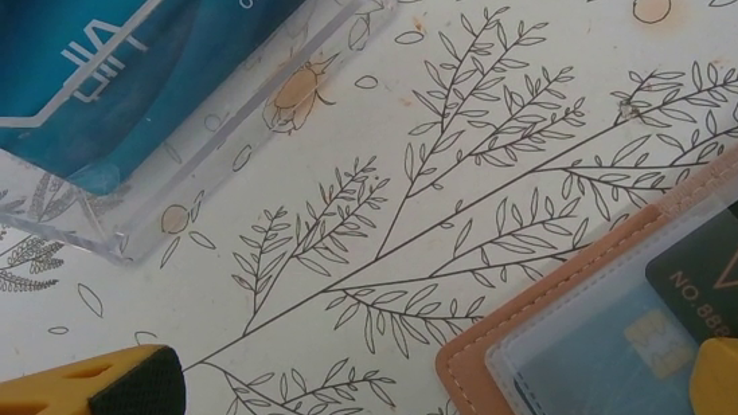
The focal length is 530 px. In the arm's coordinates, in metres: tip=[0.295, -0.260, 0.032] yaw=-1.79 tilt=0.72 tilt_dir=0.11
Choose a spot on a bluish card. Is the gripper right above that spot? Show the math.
Bluish card: at (605, 387)
Spot straight below the gripper: (465, 354)
Error right in the picture: about 0.029 m
Error up in the picture: about -0.005 m
Picture right, in the arm's axes = (cos(yaw), sin(yaw)) = (cos(-1.79), sin(-1.79)) = (-0.217, -0.976)
Picture up, in the arm's axes = (-sin(yaw), cos(yaw)) = (0.976, -0.217)
Move = error right * picture right + error up * picture up = 0.029 * (-0.217, -0.976) + (-0.005) * (0.976, -0.217) = (-0.011, -0.027) m
Goal = tip + move = (0.295, -0.260) + (-0.011, -0.027) = (0.284, -0.287) m
Distance to move = sqrt((-0.011)^2 + (-0.027)^2) = 0.029 m
Lined up (within 0.02 m)? 0.029 >= 0.02, so no
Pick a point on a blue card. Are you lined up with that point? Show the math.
Blue card: at (135, 24)
Spot straight below the gripper: (465, 354)
Error right in the picture: about -0.067 m
Error up in the picture: about 0.073 m
Picture right, in the arm's axes = (cos(yaw), sin(yaw)) = (cos(-1.79), sin(-1.79)) = (-0.217, -0.976)
Picture up, in the arm's axes = (-sin(yaw), cos(yaw)) = (0.976, -0.217)
Move = error right * picture right + error up * picture up = -0.067 * (-0.217, -0.976) + 0.073 * (0.976, -0.217) = (0.086, 0.050) m
Goal = tip + move = (0.295, -0.260) + (0.086, 0.050) = (0.381, -0.210) m
Distance to move = sqrt(0.086^2 + 0.050^2) = 0.099 m
Lined up (within 0.02 m)? 0.099 >= 0.02, so no
